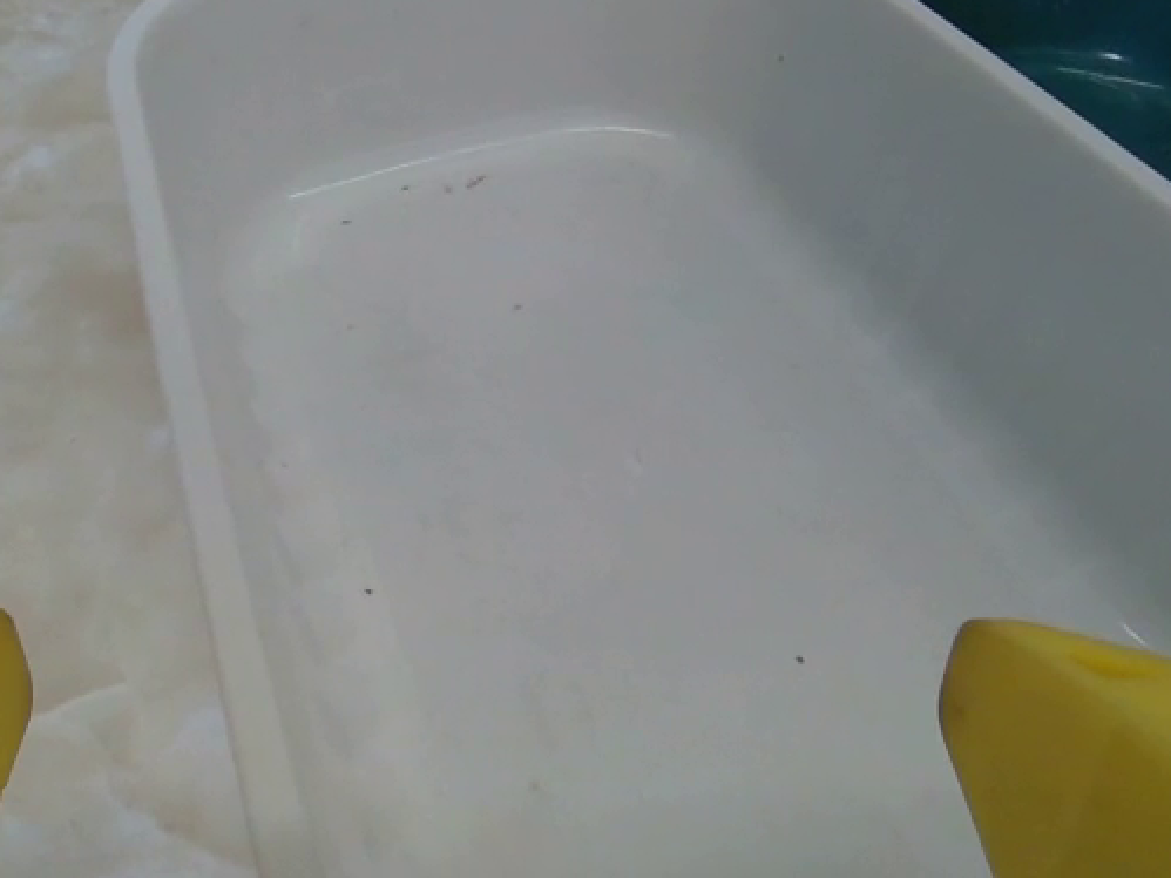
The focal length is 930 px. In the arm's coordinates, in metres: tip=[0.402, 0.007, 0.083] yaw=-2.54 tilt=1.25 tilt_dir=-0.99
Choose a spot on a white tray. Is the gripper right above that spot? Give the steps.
White tray: at (662, 339)
Spot straight below the gripper: (457, 854)
Offset right in the picture: about 0.044 m
Offset up in the picture: about 0.107 m
Picture right, in the arm's axes = (cos(yaw), sin(yaw)) = (cos(-2.54), sin(-2.54)) = (-0.824, -0.566)
Picture up, in the arm's axes = (-sin(yaw), cos(yaw)) = (0.566, -0.824)
Move = offset right * picture right + offset up * picture up = 0.044 * (-0.824, -0.566) + 0.107 * (0.566, -0.824) = (0.024, -0.113) m
Target = tip + move = (0.402, 0.007) + (0.024, -0.113) = (0.426, -0.106) m
Distance to move = sqrt(0.024^2 + (-0.113)^2) = 0.116 m
Lined up (within 0.02 m)? 0.116 >= 0.02, so no
